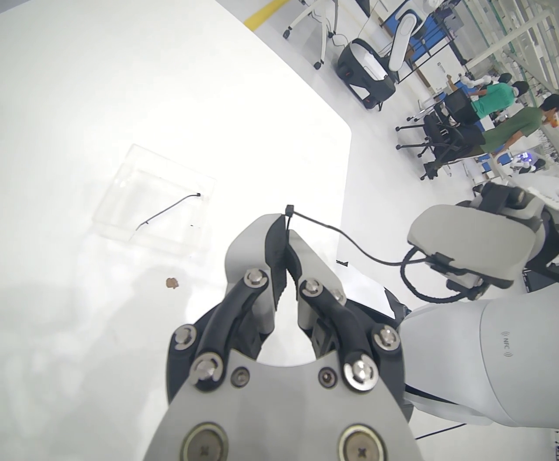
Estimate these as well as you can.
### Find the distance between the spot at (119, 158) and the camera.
0.237 m or so.

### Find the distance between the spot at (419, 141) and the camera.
3.074 m or so.

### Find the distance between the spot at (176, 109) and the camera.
0.298 m or so.

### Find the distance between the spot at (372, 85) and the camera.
2.128 m or so.

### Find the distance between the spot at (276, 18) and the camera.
1.870 m or so.

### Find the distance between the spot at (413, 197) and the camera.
2.408 m or so.

